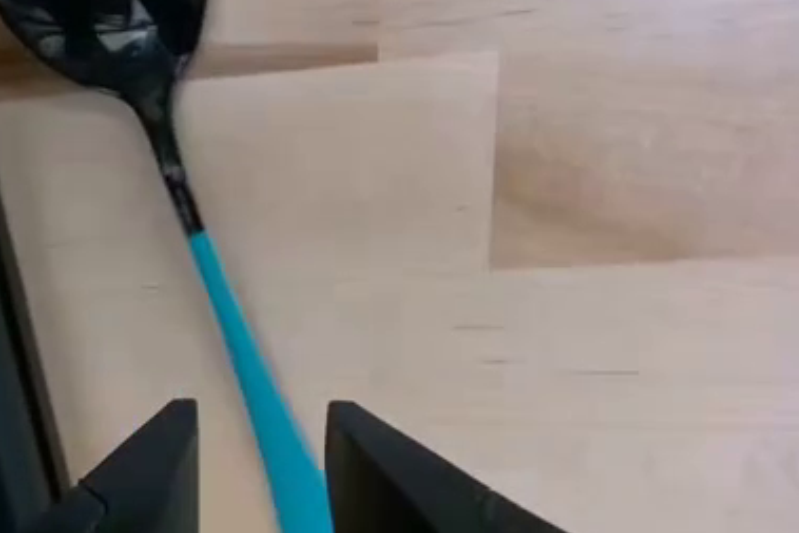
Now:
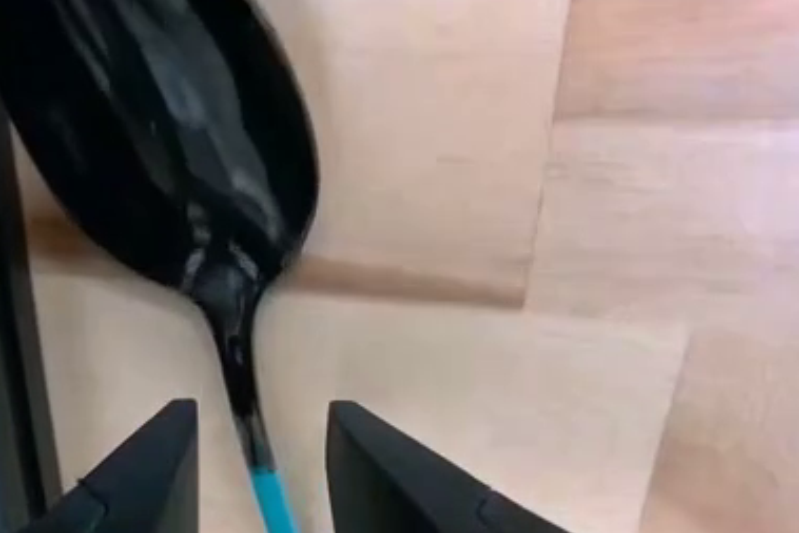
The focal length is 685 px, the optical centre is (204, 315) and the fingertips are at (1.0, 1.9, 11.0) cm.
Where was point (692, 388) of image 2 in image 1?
[509, 105]
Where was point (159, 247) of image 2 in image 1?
[89, 51]
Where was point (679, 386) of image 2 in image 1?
[500, 104]
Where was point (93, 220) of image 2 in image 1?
[31, 34]
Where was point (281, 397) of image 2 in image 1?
[203, 171]
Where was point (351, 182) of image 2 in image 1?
out of view
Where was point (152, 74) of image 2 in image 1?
out of view
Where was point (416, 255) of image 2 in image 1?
[290, 28]
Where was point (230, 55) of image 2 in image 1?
out of view
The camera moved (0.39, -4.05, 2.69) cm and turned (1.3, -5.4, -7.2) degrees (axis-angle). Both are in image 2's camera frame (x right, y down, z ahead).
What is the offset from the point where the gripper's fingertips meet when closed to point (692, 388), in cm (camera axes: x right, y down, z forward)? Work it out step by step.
Match in image 1: (509, 105)
Lens distortion: small
Corrected for the turn = (509, 105) rotated by (-1.3, 5.4, 7.2) degrees = (612, 157)
Parallax in y = 157 - 388 = -231 px
Pixels from centre = 157 - 315 = -158 px
Depth = (focal length * move down - pixels from centre * move ahead) / parallax = (685 * (-4.05) - (-158) * 2.69) / (-231) = (-2774.25 - (-425.02)) / (-231) = -2349.23 / (-231) = 10.2 cm
Right of the camera = (x - centre x) * depth / focal length = (692 - 204) * 10.2 / 685 = 7.3 cm
Down from the camera = (y - centre y) * depth / focal length = (388 - 315) * 10.2 / 685 = 1.1 cm
Offset = (right, down, depth) - fingertips = (7.3, 1.1, 10.2) - (1.0, 1.9, 11.0) = (6.3, -0.8, -0.8) cm
Between the fingers? no
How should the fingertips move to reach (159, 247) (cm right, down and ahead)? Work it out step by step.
Match in image 1: (89, 51)
Lens distortion: small
Corrected for the turn = (89, 51) rotated by (-1.3, 5.4, 7.2) degrees = (187, 63)
Parallax in y = 63 - 247 = -184 px
Pixels from centre = 63 - 315 = -252 px
Depth = (focal length * move down - pixels from centre * move ahead) / parallax = (685 * (-4.05) - (-252) * 2.69) / (-184) = (-2774.25 - (-677.88)) / (-184) = -2096.37 / (-184) = 11.4 cm
Right of the camera = (x - centre x) * depth / focal length = (159 - 204) * 11.4 / 685 = -0.7 cm
Down from the camera = (y - centre y) * depth / focal length = (247 - 315) * 11.4 / 685 = -1.1 cm
Offset = (right, down, depth) - fingertips = (-0.7, -1.1, 11.4) - (1.0, 1.9, 11.0) = (-1.7, -3.0, 0.4) cm
Between the fingers? no
